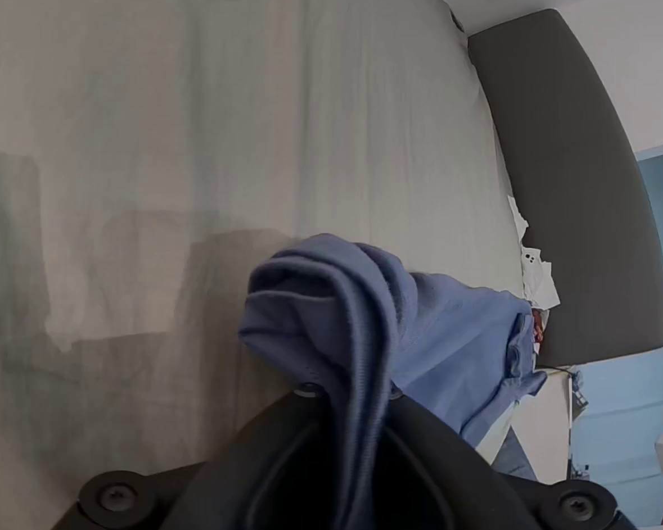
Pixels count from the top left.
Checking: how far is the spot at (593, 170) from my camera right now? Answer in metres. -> approx. 0.808 m
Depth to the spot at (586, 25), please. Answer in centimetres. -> approx. 82.8 cm
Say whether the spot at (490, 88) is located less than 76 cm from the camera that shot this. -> nope
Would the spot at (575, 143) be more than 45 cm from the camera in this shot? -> yep
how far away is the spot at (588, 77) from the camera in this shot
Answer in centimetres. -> approx. 80.4 cm
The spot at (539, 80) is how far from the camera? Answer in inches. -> approx. 37.0 in
